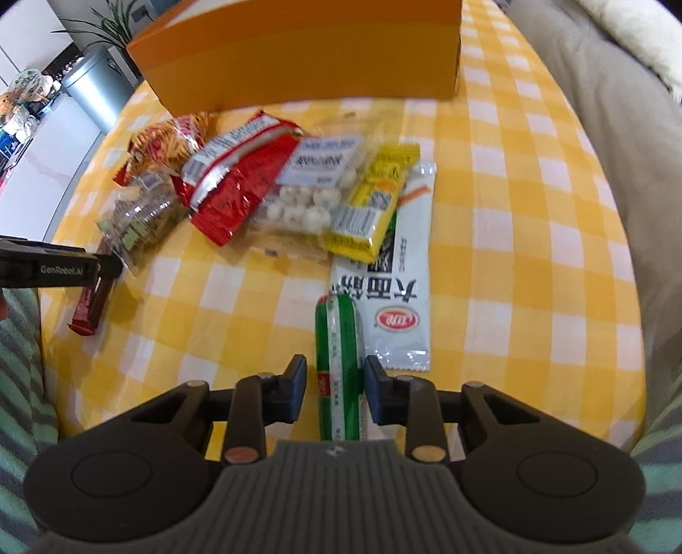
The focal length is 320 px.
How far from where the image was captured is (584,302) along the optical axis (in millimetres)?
157

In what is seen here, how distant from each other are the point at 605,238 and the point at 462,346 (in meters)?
0.143

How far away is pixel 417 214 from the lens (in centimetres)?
18.6

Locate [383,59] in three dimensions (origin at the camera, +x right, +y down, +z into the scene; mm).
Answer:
(38, -183, 207)

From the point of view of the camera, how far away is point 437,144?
8.50 inches

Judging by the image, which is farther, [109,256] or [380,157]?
[109,256]

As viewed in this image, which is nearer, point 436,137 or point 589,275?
point 589,275

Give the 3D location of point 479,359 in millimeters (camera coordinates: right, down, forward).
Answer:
(78, 39, 159)

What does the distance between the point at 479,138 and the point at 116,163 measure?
37.2 cm

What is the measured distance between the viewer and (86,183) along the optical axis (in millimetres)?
288

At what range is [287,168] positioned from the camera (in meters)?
0.199

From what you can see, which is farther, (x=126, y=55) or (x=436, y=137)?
(x=126, y=55)

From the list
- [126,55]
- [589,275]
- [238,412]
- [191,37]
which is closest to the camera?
[238,412]

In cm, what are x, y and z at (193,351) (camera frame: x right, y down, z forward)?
(-9.3, 4.1, 19.0)

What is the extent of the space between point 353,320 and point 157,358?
0.144m

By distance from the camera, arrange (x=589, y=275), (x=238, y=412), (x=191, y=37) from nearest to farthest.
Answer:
1. (x=238, y=412)
2. (x=589, y=275)
3. (x=191, y=37)

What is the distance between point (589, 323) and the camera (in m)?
0.152

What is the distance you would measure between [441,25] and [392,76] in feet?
0.218

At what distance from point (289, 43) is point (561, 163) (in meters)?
0.237

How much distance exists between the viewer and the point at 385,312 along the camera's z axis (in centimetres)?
17.0

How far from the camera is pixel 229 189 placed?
19.5 centimetres

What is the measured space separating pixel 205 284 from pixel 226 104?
0.192 meters

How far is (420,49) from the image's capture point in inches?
7.54
